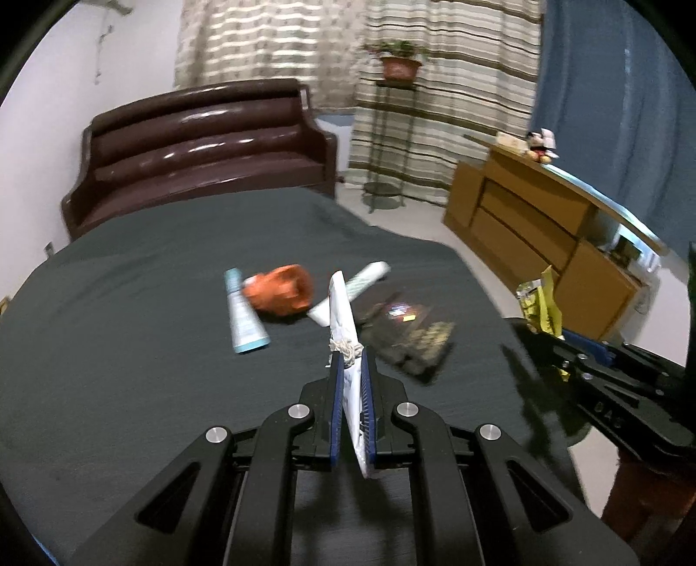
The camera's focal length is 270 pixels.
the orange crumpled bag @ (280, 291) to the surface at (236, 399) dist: 8.9 centimetres
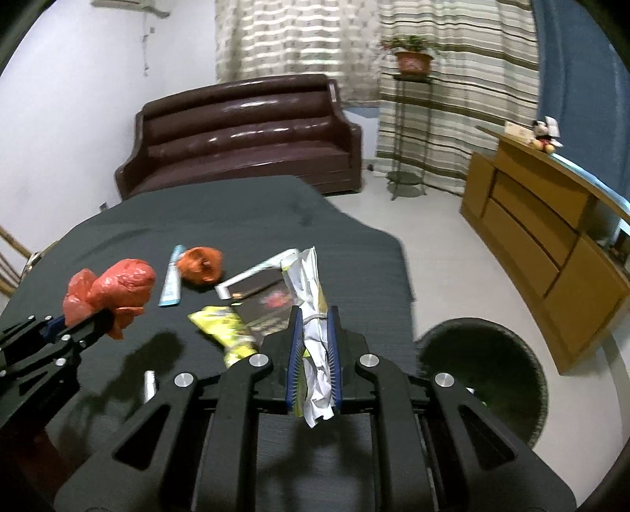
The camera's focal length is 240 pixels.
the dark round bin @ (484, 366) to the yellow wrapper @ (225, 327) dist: 38.9 centimetres
